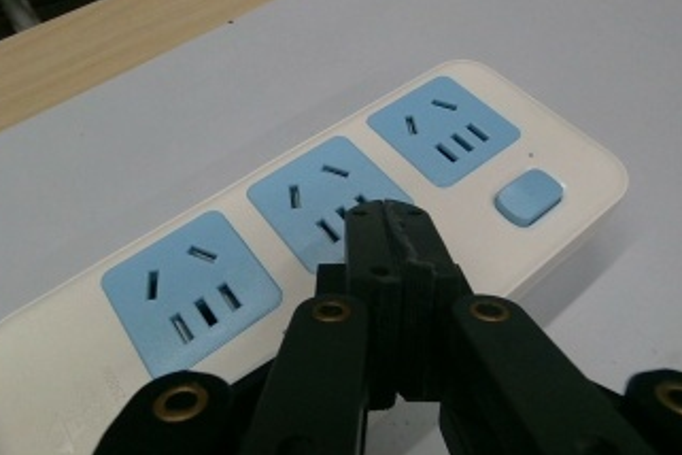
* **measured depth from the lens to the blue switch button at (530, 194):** 12.3cm
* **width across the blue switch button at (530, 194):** 1.2cm
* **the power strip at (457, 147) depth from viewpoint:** 13.3cm
